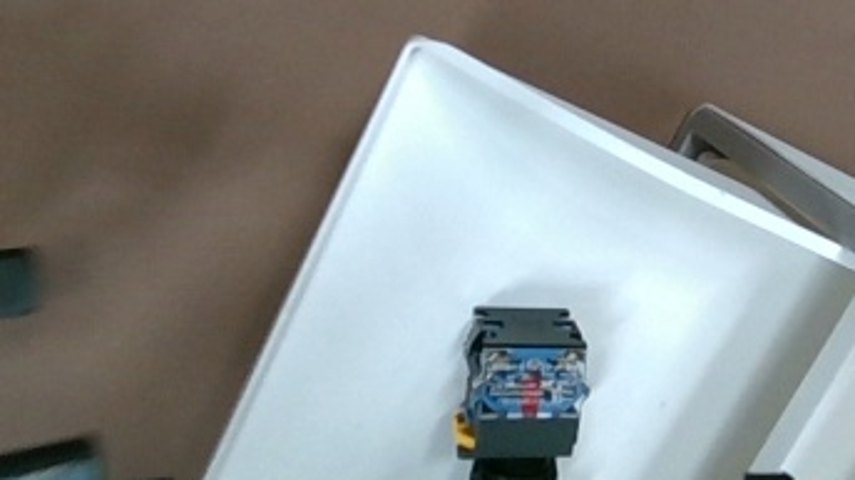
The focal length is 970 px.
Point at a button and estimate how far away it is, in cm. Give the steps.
Pixel: (525, 426)
Edge pixels: (457, 429), (573, 444)
Span in the image = sqrt((573 - 457)^2 + (444 - 429)^2) = 117 px
True span: about 3.7 cm
Depth = focal length * true span / span in the image = 970 * 3.7 / 117 = 30.7 cm
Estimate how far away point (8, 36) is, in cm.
34.4
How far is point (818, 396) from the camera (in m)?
0.259
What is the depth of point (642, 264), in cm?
32.4
